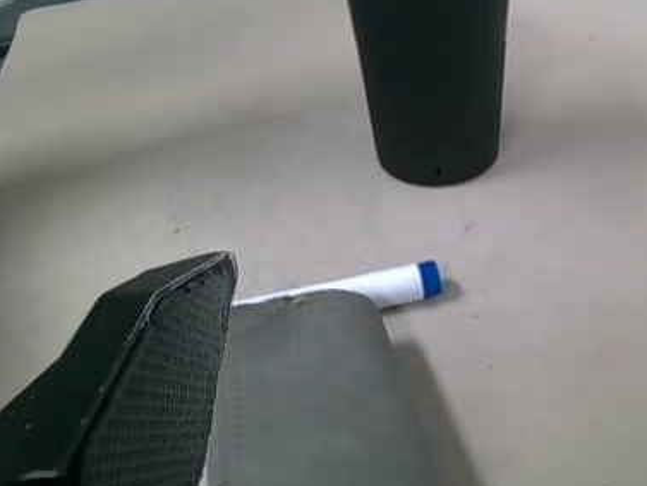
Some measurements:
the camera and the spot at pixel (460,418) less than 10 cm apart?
no
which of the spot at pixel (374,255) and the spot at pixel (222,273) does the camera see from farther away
the spot at pixel (374,255)
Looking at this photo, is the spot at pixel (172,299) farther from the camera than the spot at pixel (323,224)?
no
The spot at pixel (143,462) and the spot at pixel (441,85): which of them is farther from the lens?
the spot at pixel (441,85)
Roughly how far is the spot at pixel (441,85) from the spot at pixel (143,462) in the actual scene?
22.9 cm
